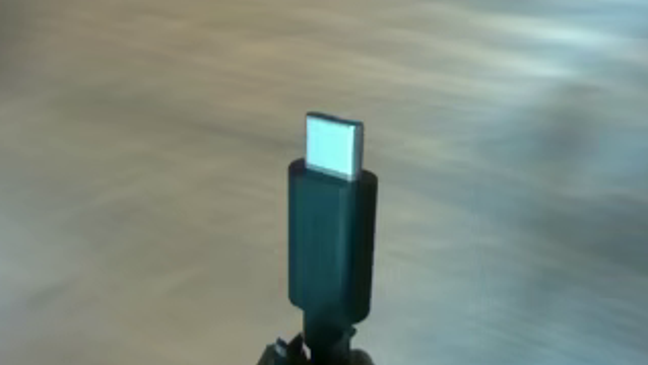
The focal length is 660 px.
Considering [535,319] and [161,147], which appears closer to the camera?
[535,319]

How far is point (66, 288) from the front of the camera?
28.5cm

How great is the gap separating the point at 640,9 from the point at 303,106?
0.10 m

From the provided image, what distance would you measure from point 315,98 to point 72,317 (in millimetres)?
155

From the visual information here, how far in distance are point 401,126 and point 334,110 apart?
23mm

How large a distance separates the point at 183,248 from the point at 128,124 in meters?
0.05

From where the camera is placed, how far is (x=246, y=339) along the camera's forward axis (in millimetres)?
239

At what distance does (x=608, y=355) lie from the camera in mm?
177

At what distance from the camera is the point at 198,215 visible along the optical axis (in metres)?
0.24

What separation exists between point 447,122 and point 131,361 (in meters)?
0.17

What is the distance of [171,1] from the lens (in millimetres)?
232

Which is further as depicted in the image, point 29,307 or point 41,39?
point 29,307

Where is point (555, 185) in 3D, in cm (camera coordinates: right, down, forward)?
(6.2, 0.1, 17.6)

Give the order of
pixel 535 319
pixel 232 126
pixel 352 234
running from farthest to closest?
pixel 232 126 > pixel 535 319 > pixel 352 234

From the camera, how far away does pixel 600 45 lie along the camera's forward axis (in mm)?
165

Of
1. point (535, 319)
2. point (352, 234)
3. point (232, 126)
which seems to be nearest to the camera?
point (352, 234)

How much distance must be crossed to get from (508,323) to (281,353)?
118 millimetres

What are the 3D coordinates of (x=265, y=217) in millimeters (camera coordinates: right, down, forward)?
(-20, 12, 226)

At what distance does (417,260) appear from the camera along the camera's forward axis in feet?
0.66

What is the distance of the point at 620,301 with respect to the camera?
0.567 feet

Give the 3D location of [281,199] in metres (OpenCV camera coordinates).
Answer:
(-0.014, 0.005, 0.222)

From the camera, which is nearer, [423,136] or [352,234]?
[352,234]

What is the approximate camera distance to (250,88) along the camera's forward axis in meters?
0.22
